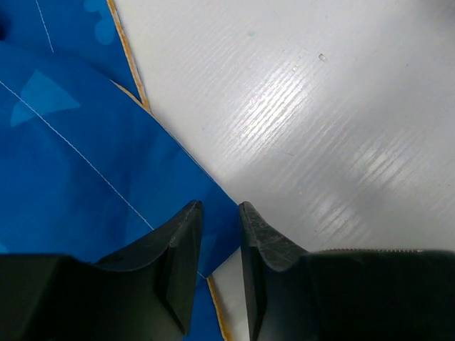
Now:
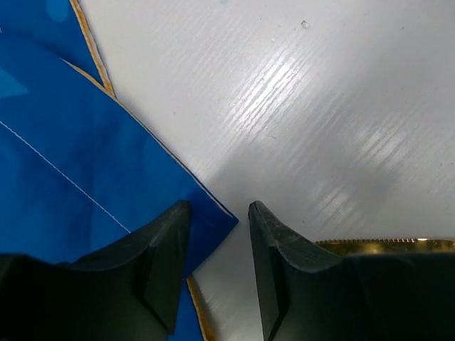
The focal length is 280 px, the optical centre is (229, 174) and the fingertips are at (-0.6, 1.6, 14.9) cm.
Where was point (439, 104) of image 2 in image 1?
[438, 132]
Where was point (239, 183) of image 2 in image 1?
[259, 194]
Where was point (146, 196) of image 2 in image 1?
[175, 202]
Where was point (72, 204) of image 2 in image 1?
[111, 208]
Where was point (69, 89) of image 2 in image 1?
[114, 104]
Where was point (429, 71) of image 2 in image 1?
[430, 103]
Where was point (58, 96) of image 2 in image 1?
[105, 110]
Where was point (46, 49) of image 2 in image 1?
[95, 69]
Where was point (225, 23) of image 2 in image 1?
[251, 53]
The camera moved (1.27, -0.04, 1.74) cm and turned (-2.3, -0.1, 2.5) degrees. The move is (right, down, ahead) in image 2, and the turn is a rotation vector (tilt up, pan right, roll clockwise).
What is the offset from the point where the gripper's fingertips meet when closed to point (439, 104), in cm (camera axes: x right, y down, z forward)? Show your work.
In image 1: (438, 132)
Lens distortion: small
Corrected for the turn = (438, 132) rotated by (2.3, 0.1, -2.5) degrees = (438, 111)
Parallax in y = 111 - 104 = 7 px, too small to triangulate
Estimated depth ≈ 14.1 cm
Right of the camera = (x - centre x) × depth / focal length = (439 - 229) × 14.1 / 280 = 10.6 cm
Down from the camera = (y - centre y) × depth / focal length = (104 - 174) × 14.1 / 280 = -3.5 cm
From the fingertips = (right, down, depth) - fingertips = (10.6, -3.5, 14.1) - (-0.6, 1.6, 14.9) = (11.2, -5.1, -0.8) cm
Is that point where the fingertips would close? no
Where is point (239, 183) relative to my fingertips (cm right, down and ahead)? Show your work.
In image 1: (259, 194)
Lens distortion: small
Corrected for the turn = (259, 194) rotated by (2.3, 0.1, -2.5) degrees = (260, 181)
Parallax in x = 260 - 239 = 21 px
Pixels from centre = 260 - 229 = 31 px
Depth = (focal length × move right - pixels from centre × move ahead) / parallax = (280 × 1.27 - 31 × 1.74) / 21 = (355.6 - 53.94) / 21 = 301.66 / 21 = 14.4 cm
Right of the camera = (x - centre x) × depth / focal length = (239 - 229) × 14.4 / 280 = 0.5 cm
Down from the camera = (y - centre y) × depth / focal length = (183 - 174) × 14.4 / 280 = 0.5 cm
From the fingertips = (right, down, depth) - fingertips = (0.5, 0.5, 14.4) - (-0.6, 1.6, 14.9) = (1.1, -1.1, -0.5) cm
Is that point where the fingertips would close? maybe
